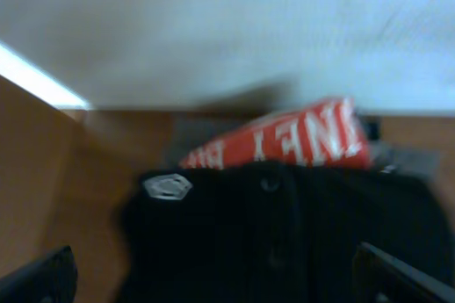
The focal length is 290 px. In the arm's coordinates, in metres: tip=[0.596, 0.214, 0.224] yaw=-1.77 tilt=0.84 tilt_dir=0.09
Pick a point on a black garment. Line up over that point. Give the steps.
Black garment: pixel (243, 248)
Spot straight below the gripper: (252, 259)
Offset right in the picture ~ -0.005 m
Offset up in the picture ~ 0.005 m
Picture right, in the arm's axes = (cos(yaw), sin(yaw)) = (cos(-1.77), sin(-1.77)) = (-0.198, -0.980)
Picture up, in the arm's axes = (-sin(yaw), cos(yaw)) = (0.980, -0.198)
Move = offset right * picture right + offset up * picture up = -0.005 * (-0.198, -0.980) + 0.005 * (0.980, -0.198) = (0.006, 0.004) m
New position = tip + move = (0.596, 0.214) + (0.006, 0.004) = (0.602, 0.218) m
Distance to move = sqrt(0.006**2 + 0.004**2) = 0.007 m
Lined up before moving (within 0.02 m)? 0.007 < 0.02, so yes
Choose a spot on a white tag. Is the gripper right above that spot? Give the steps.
White tag: pixel (167, 187)
Spot straight below the gripper: (252, 259)
Offset right in the picture ~ -0.056 m
Offset up in the picture ~ 0.044 m
Picture right, in the arm's axes = (cos(yaw), sin(yaw)) = (cos(-1.77), sin(-1.77)) = (-0.198, -0.980)
Picture up, in the arm's axes = (-sin(yaw), cos(yaw)) = (0.980, -0.198)
Move = offset right * picture right + offset up * picture up = -0.056 * (-0.198, -0.980) + 0.044 * (0.980, -0.198) = (0.054, 0.046) m
New position = tip + move = (0.596, 0.214) + (0.054, 0.046) = (0.650, 0.260) m
Distance to move = sqrt(0.054**2 + 0.046**2) = 0.071 m
Lined up (within 0.02 m)? 0.071 >= 0.02, so no
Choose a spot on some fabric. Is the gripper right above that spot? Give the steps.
Fabric: pixel (314, 136)
Spot straight below the gripper: (252, 259)
Offset right in the picture ~ 0.042 m
Offset up in the picture ~ 0.085 m
Picture right, in the arm's axes = (cos(yaw), sin(yaw)) = (cos(-1.77), sin(-1.77)) = (-0.198, -0.980)
Picture up, in the arm's axes = (-sin(yaw), cos(yaw)) = (0.980, -0.198)
Move = offset right * picture right + offset up * picture up = 0.042 * (-0.198, -0.980) + 0.085 * (0.980, -0.198) = (0.075, -0.058) m
New position = tip + move = (0.596, 0.214) + (0.075, -0.058) = (0.671, 0.156) m
Distance to move = sqrt(0.075**2 + (-0.058)**2) = 0.095 m
Lined up (within 0.02 m)? 0.095 >= 0.02, so no
